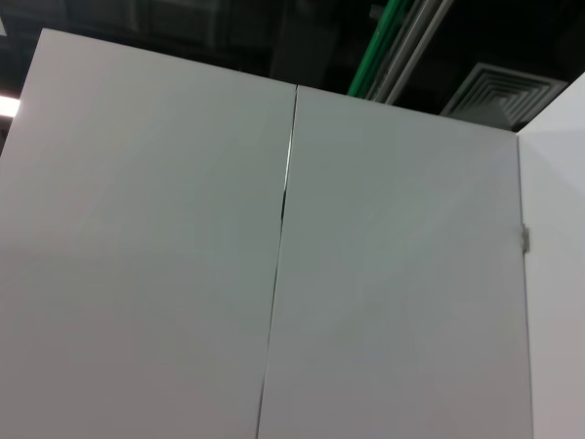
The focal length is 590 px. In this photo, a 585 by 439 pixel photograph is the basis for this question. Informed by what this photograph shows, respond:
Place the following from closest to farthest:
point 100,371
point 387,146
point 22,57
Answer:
point 100,371 → point 387,146 → point 22,57

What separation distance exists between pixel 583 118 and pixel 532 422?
0.457 m

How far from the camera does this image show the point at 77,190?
839mm

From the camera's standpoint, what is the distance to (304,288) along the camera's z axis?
0.861 metres

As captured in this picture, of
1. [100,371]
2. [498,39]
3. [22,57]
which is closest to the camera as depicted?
[100,371]

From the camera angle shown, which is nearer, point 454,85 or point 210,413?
point 210,413

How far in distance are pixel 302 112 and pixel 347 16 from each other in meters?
2.414

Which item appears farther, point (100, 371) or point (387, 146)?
point (387, 146)

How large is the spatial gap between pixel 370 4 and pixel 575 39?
1086 mm

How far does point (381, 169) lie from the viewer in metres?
0.964

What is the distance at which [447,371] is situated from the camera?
86.4 cm

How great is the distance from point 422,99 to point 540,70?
0.679 metres

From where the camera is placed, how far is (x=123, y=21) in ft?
11.266

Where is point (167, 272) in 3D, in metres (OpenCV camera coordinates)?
(-0.173, 0.073, 0.826)

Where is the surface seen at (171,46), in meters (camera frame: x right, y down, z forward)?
(-0.718, -1.027, 3.564)

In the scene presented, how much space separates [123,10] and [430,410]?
10.187ft

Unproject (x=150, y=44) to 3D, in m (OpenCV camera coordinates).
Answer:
(-0.838, -1.037, 3.566)

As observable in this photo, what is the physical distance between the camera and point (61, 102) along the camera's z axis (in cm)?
88.3

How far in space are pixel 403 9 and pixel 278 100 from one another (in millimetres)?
2148

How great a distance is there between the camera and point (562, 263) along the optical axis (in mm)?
873

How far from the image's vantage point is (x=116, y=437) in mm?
738

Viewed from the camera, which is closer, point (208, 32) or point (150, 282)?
point (150, 282)

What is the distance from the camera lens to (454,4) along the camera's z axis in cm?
298.2
